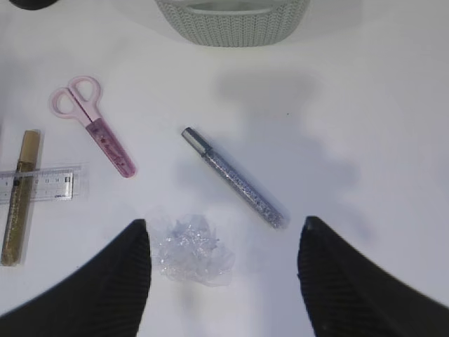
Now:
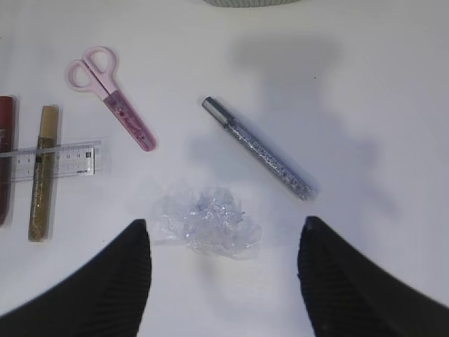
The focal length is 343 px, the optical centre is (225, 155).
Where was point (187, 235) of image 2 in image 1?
[162, 261]
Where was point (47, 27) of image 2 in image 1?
[34, 55]
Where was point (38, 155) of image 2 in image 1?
[16, 178]
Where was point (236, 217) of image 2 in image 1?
[210, 244]
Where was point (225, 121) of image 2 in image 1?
[203, 151]
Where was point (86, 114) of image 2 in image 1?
[68, 139]
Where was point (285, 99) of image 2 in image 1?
[260, 132]
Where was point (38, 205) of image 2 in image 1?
[13, 228]
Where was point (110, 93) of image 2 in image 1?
[93, 121]
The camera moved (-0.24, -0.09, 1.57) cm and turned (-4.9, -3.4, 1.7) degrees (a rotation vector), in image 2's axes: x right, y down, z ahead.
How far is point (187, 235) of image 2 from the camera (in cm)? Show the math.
Match in image 1: (162, 261)
Lens distortion: small
Corrected for the turn = (162, 261) rotated by (4.9, 3.4, -1.7) degrees = (187, 230)
Disparity in y = 230 − 235 = -5 px, too small to triangulate
Depth ≈ 31.4 cm
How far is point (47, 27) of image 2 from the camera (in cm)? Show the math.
Match in image 1: (34, 55)
Lens distortion: small
Corrected for the turn = (34, 55) rotated by (4.9, 3.4, -1.7) degrees = (52, 31)
Disparity in x = 52 − 47 = 5 px, too small to triangulate
Depth ≈ 36.6 cm
